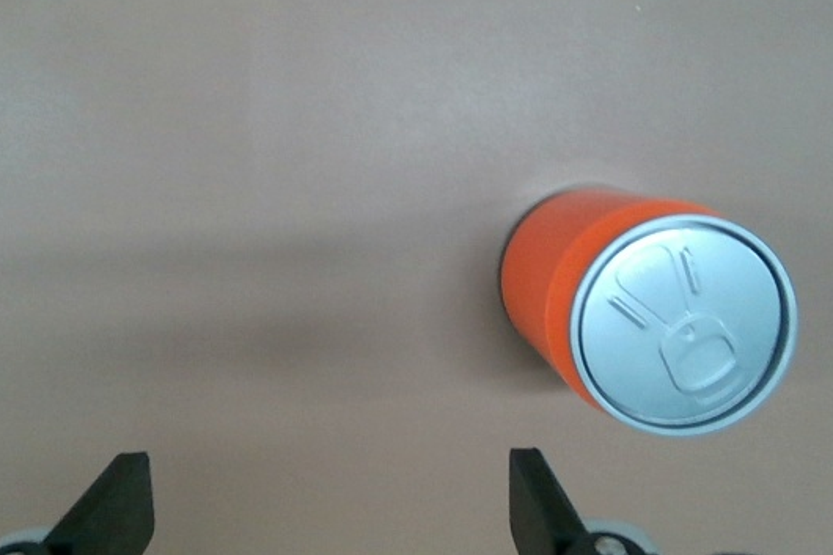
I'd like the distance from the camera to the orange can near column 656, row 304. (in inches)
17.1 in
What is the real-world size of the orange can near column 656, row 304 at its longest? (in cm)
24.5 cm
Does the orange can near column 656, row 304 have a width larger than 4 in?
Yes
